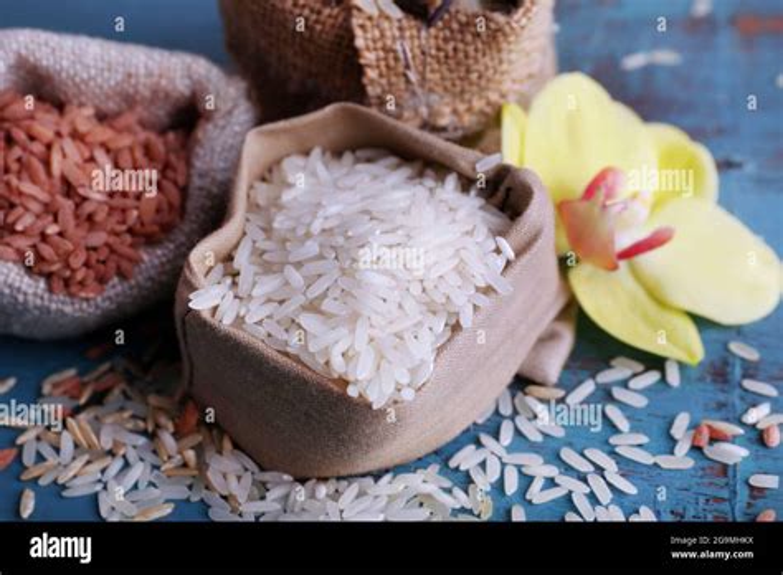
Measured in 3D, the distance from the pile of white rice at pixel (362, 268) to pixel (582, 179) is 7 centimetres.
The sack of white rice at pixel (367, 293) sits 38 centimetres from the camera.
The distance between the lens and the pile of white rice at pixel (362, 268) is 38 centimetres.
